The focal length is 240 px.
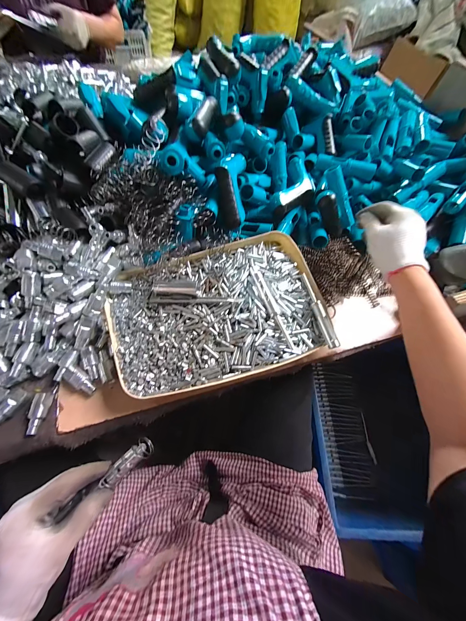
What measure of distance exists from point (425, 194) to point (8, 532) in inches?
33.80

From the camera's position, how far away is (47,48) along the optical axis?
0.863m

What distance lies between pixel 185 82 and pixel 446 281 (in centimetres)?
66.8

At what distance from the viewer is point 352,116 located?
565 millimetres

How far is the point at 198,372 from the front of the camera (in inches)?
13.02

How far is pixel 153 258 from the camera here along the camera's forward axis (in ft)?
1.315

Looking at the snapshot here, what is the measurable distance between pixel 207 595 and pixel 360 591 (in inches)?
4.81

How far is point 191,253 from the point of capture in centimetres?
40.8

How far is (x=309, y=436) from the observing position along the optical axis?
1.689ft

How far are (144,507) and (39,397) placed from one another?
0.287 metres

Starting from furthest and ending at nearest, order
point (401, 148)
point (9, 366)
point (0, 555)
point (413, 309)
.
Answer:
point (401, 148) → point (9, 366) → point (413, 309) → point (0, 555)

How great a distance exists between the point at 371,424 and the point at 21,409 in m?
0.756

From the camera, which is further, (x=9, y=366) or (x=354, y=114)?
(x=354, y=114)

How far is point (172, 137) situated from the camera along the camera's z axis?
451 mm

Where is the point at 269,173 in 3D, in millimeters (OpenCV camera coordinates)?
(79, -295, 513)

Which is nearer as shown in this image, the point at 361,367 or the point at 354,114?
the point at 354,114

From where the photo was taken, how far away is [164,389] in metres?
0.320

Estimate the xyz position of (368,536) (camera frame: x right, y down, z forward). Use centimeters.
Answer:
(25.3, 42.4, 44.8)

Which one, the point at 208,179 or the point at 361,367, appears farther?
the point at 361,367

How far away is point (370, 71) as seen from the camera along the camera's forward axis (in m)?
0.745

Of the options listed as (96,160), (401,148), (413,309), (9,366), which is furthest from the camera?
(401,148)

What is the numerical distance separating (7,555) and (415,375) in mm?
476

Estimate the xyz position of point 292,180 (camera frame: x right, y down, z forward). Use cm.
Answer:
(13.1, -28.8, 52.9)
